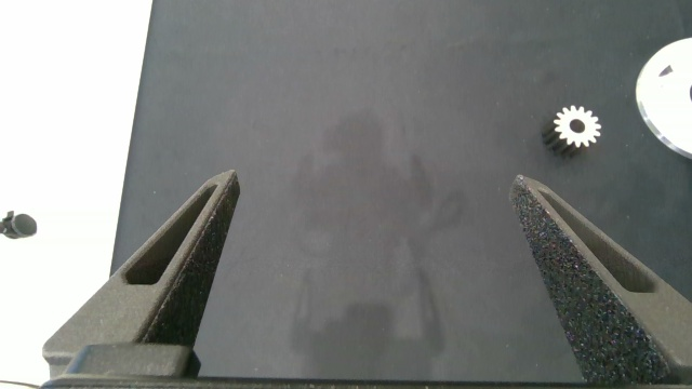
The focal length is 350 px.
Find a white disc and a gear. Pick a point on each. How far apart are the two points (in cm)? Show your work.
White disc: at (664, 81), depth ≈ 35.5 cm
Gear: at (573, 134), depth ≈ 32.7 cm
Difference across the image ≈ 12.5 cm
Depth difference = 35.5 − 32.7 = 2.8 cm
Straight-line distance = √(difference across the image² + depth difference²) = √(12.5² + 2.8²) = 12.8 cm
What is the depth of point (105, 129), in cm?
37.9
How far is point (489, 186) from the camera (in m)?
0.345
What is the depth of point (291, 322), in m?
0.322
